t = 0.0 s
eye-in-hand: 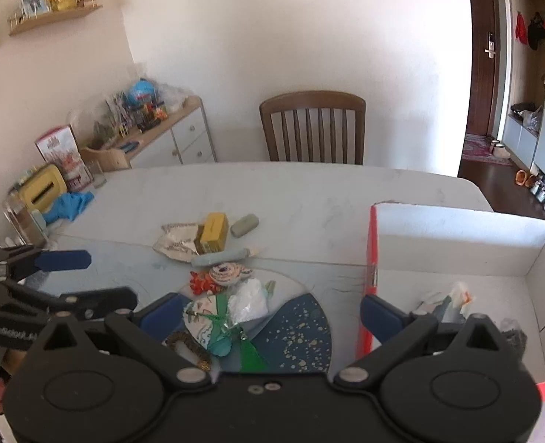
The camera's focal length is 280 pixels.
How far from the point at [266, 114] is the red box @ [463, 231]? 1001 millimeters
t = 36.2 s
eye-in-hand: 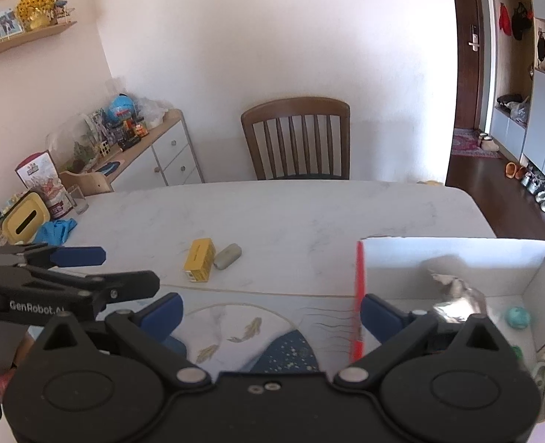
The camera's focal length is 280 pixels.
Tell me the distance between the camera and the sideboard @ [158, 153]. 1054 millimeters
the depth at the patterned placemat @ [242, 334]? 343 millimeters
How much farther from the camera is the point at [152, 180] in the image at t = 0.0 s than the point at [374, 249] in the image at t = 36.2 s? 406 millimeters
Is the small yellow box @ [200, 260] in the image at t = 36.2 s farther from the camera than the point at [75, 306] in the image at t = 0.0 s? Yes
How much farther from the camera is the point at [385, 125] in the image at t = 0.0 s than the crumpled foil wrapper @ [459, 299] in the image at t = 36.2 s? 922 millimeters
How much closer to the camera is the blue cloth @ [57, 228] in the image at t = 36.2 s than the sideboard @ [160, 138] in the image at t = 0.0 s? 390 millimeters
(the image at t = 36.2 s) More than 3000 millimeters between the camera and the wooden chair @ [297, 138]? No
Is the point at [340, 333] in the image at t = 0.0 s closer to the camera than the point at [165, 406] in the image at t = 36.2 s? No
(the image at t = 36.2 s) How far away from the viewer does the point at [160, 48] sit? 1021 millimeters
